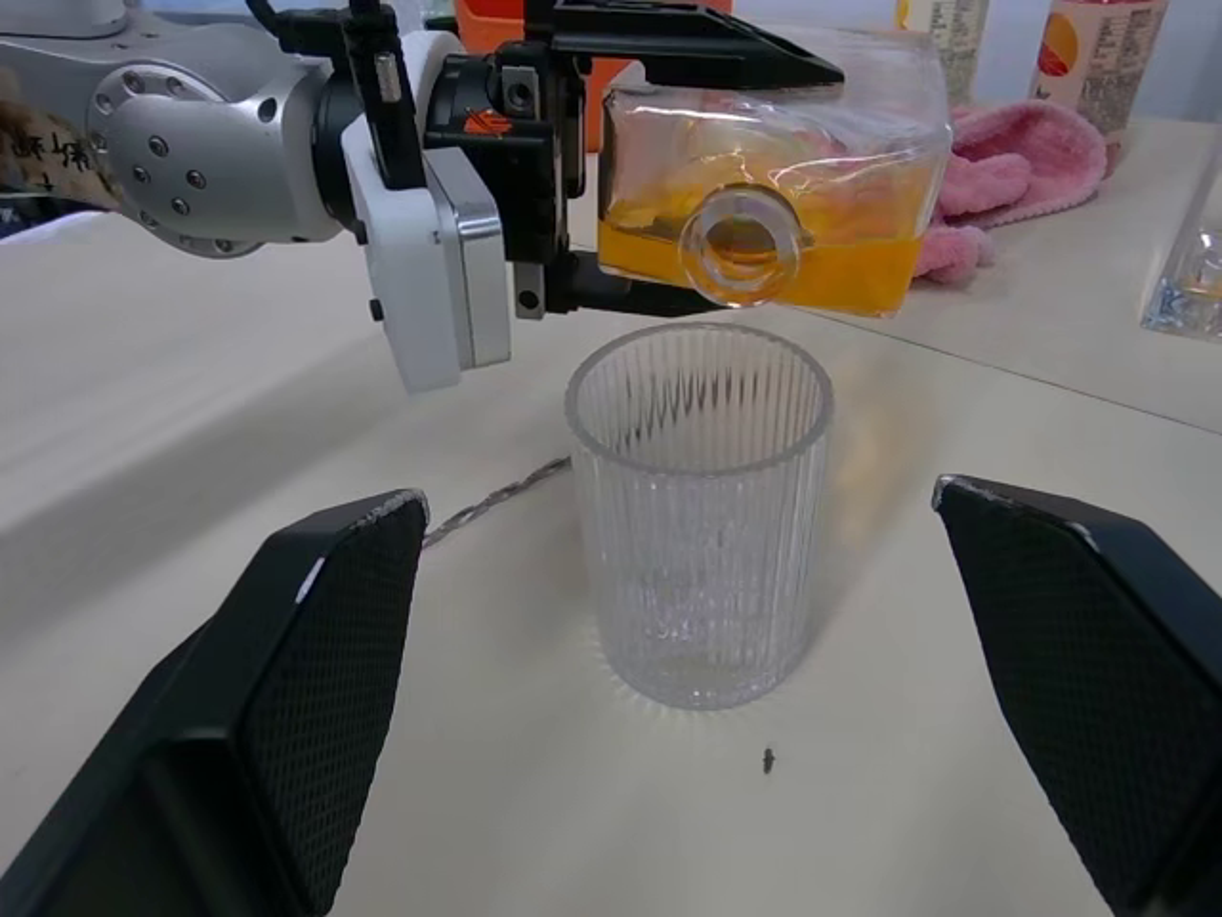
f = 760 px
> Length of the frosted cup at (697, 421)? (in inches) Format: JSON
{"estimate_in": 4.5}
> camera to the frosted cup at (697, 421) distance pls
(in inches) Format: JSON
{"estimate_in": 8.9}
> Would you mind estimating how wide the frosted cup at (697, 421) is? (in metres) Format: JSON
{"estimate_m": 0.061}
